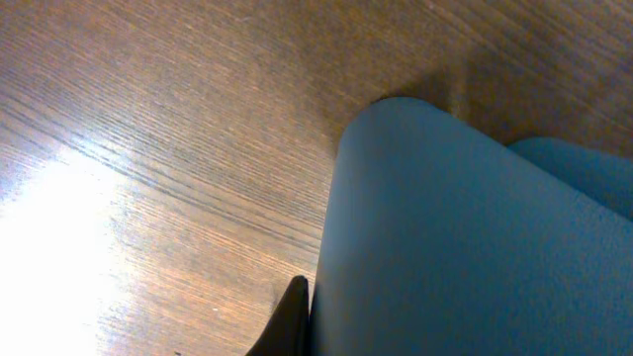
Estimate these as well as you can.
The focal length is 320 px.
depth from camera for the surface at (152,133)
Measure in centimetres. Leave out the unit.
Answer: 19.8
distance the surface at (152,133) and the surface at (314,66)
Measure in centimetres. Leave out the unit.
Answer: 10.7
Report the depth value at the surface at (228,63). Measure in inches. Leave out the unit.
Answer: 7.1
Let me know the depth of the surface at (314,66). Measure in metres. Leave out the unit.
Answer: 0.180
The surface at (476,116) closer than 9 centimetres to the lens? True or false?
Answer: false
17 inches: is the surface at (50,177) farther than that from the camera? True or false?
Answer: false
